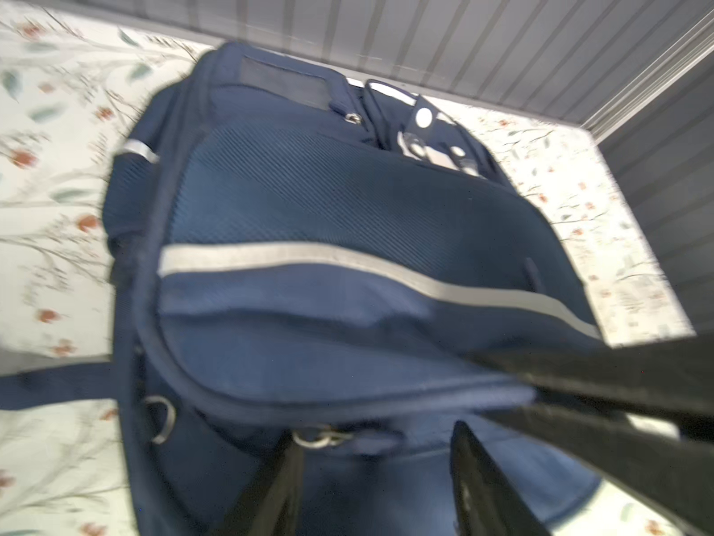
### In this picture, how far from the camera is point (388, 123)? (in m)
0.273 meters

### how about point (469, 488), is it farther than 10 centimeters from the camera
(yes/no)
no

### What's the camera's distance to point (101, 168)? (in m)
0.284 meters

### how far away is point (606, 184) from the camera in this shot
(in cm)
53.4 centimeters

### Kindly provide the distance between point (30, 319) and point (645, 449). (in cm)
33.8 centimeters

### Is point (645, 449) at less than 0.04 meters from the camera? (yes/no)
no

